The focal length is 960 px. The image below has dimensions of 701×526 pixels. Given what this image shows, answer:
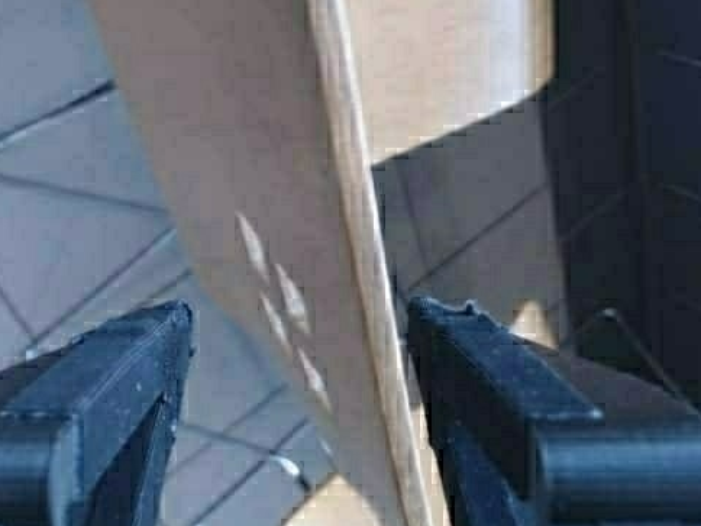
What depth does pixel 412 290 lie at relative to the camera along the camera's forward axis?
1.487 m

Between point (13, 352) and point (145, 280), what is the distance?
6.90 inches

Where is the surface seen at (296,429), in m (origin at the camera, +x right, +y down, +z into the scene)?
(-0.080, 0.246, 1.413)

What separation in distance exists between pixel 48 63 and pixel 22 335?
30.6cm

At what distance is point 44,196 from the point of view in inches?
41.54

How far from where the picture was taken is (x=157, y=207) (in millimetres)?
1146

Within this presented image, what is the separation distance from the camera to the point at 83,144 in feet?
3.497

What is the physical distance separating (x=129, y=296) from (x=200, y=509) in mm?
356

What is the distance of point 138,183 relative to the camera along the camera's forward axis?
3.687 ft

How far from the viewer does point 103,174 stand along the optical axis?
1.092 m

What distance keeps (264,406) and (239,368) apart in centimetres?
8.0

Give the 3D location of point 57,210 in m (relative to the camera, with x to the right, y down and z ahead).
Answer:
(-0.327, -0.058, 1.068)

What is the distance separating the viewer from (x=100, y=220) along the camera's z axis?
3.626 ft

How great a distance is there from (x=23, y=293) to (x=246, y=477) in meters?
0.458

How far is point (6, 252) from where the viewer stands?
3.434ft

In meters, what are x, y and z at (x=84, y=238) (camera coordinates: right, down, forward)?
(-0.305, -0.028, 1.099)

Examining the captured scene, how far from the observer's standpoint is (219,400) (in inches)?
51.53
